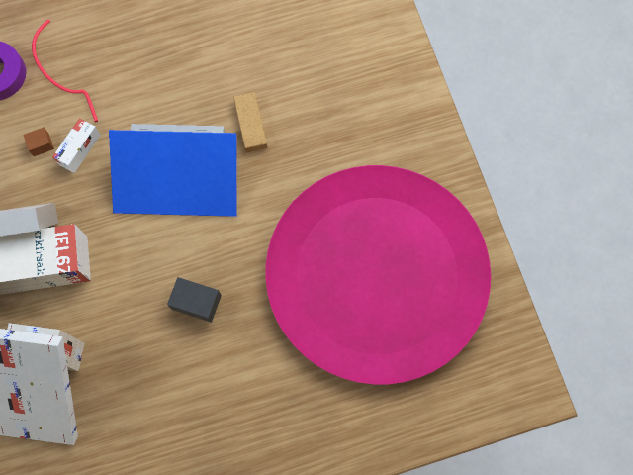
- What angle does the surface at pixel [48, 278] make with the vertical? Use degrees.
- 2 degrees
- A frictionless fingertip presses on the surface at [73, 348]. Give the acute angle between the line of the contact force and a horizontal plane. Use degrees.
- 0 degrees
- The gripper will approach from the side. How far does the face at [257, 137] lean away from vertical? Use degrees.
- 90 degrees
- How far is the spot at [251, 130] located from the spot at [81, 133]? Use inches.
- 7.7 in
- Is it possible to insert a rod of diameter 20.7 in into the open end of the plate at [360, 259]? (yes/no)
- no
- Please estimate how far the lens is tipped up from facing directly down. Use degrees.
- 16 degrees
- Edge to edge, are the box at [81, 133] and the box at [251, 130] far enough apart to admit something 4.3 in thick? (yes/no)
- yes
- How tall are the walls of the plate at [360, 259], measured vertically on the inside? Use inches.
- 0.6 in
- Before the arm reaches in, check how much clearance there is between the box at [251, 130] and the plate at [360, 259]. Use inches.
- 2.9 in
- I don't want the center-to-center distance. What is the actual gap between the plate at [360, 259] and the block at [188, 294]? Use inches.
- 2.0 in
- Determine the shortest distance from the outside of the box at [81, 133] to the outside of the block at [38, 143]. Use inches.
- 0.6 in
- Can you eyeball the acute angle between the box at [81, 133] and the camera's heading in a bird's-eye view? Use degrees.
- 29 degrees
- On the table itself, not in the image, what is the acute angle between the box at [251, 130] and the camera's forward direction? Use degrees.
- 13 degrees
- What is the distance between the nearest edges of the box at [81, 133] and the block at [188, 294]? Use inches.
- 7.3 in
